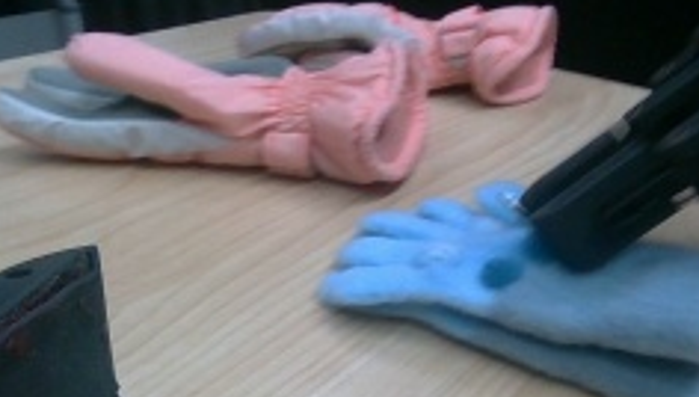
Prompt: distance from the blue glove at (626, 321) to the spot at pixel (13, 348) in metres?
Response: 0.151

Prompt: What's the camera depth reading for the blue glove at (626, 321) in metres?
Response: 0.170

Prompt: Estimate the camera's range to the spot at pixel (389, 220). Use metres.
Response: 0.240

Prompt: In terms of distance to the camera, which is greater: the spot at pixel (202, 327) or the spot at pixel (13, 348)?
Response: spot at pixel (202, 327)

